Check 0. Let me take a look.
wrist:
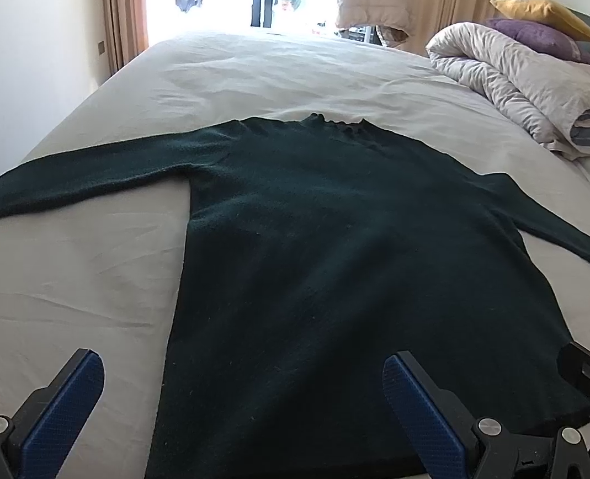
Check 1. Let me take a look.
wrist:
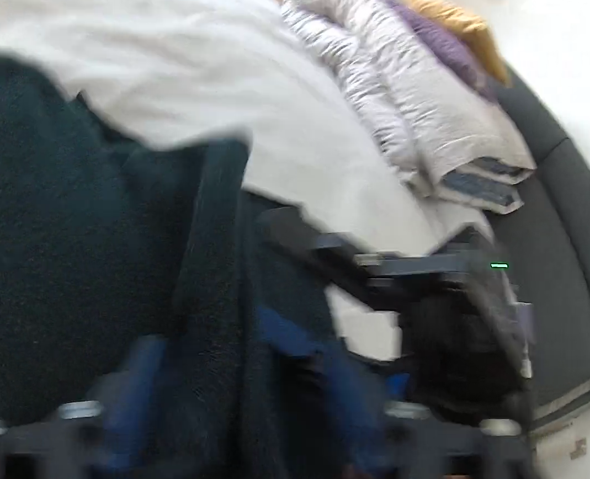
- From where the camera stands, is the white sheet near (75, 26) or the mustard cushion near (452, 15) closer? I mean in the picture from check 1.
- The white sheet.
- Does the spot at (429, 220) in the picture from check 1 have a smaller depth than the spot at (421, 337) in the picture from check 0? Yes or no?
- No.
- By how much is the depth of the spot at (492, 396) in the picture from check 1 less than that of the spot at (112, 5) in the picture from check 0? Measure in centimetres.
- 146.5 centimetres.
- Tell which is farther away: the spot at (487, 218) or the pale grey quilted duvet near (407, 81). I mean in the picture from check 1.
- The spot at (487, 218).
